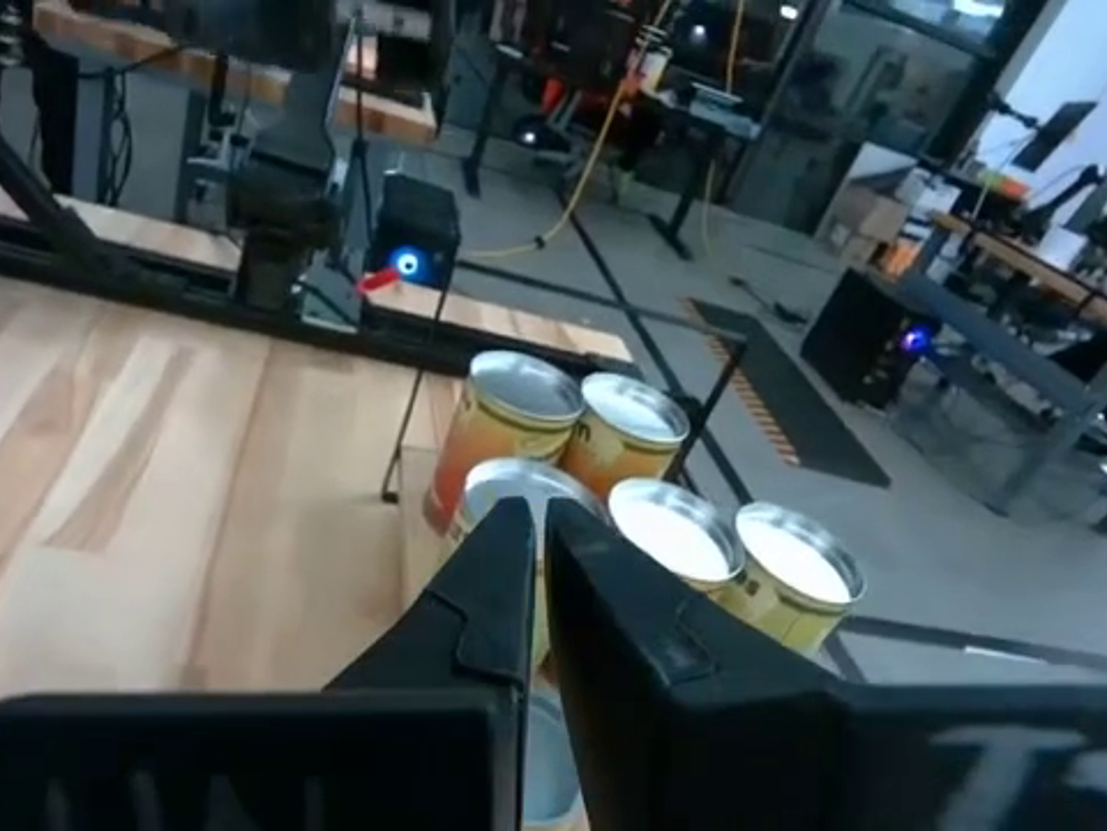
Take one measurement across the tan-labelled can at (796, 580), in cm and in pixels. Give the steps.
Real span ≈ 5.5 cm
Edge pixels: (740, 548), (848, 611)
Span in pixels = sqrt((848 - 740)^2 + (611 - 548)^2) = 125 px
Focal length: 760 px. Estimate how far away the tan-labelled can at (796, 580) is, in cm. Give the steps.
Distance from the camera = focal length * real span / span in pixels = 760 * 5.5 / 125 = 33.4 cm
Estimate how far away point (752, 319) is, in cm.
425.5
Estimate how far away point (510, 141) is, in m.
4.851
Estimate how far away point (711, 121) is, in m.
4.600
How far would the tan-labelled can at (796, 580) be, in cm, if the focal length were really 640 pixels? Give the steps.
Distance from the camera = focal length * real span / span in pixels = 640 * 5.5 / 125 = 28.2 cm
